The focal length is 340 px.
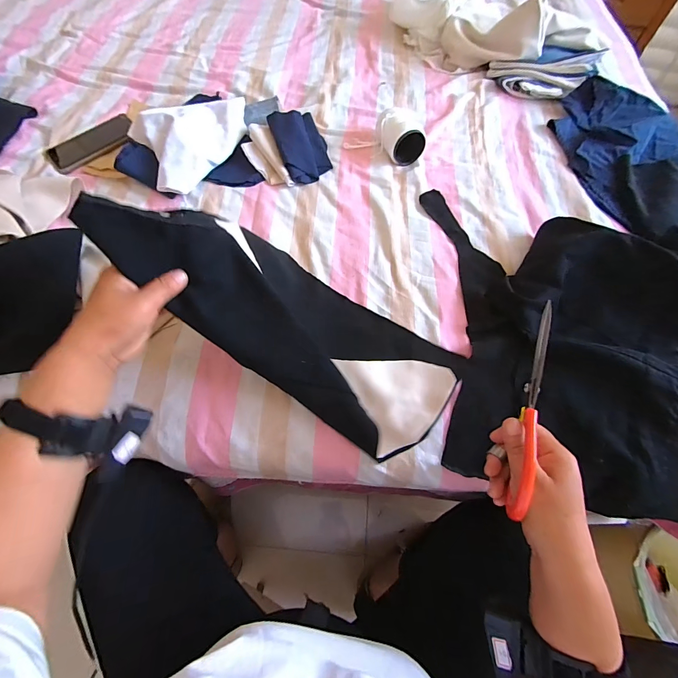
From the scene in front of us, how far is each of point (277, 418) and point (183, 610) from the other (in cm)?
30.4

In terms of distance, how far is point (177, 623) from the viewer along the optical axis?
454 mm

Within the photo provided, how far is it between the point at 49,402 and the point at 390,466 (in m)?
0.36

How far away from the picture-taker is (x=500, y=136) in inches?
27.13

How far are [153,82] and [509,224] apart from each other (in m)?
0.79

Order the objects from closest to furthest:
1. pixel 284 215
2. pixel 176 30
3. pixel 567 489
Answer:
pixel 567 489, pixel 284 215, pixel 176 30

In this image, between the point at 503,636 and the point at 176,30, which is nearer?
the point at 503,636

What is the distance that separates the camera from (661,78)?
161.8cm

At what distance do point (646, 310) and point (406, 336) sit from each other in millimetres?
344

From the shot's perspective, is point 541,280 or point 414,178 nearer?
point 541,280

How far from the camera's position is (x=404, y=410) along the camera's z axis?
1.411 ft

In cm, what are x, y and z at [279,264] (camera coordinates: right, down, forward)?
(-8.3, -10.5, 47.5)

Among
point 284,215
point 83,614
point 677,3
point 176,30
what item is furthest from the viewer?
point 677,3

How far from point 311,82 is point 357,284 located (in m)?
0.55

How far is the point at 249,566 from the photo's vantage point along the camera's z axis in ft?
2.52

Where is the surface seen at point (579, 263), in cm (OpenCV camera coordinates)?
(34.4, -10.8, 48.4)

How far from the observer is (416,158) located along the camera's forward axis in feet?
2.06

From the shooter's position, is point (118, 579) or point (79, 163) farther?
point (79, 163)

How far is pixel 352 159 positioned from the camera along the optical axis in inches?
25.02

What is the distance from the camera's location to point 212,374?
444 mm

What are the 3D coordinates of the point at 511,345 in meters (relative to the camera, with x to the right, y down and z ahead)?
(0.230, 0.009, 0.453)

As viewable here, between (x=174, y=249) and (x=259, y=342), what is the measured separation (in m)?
0.13

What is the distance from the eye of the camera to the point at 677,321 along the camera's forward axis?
466mm
